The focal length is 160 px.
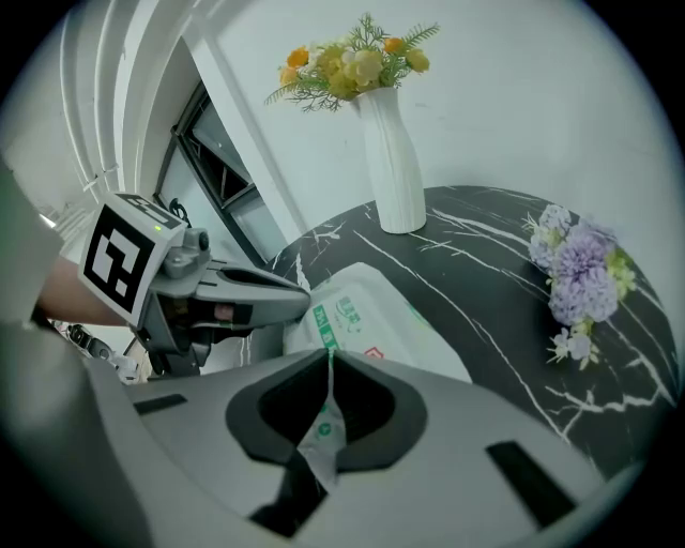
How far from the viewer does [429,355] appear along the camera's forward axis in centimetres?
9.1

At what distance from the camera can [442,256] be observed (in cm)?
20.8

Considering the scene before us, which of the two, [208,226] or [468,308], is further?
[208,226]

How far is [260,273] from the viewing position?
162mm

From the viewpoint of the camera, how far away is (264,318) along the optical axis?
0.429 feet

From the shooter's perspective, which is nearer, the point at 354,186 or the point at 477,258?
the point at 477,258

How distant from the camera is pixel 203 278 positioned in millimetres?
111

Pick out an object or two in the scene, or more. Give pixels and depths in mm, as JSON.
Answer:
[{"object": "pack", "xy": [387, 322], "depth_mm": 114}]

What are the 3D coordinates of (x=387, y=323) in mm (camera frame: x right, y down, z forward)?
(39, 37, 113)

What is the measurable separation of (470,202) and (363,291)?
357 mm

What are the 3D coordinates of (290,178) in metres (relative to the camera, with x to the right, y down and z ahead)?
(-0.178, -0.381, 0.576)

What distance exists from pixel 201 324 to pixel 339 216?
44.4 centimetres

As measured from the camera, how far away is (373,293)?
0.141 m

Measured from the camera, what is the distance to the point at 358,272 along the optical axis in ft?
0.582

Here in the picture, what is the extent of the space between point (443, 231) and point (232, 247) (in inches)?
79.40

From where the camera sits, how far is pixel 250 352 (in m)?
0.203

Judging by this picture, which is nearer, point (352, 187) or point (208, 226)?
point (352, 187)

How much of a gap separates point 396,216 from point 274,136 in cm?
56.0
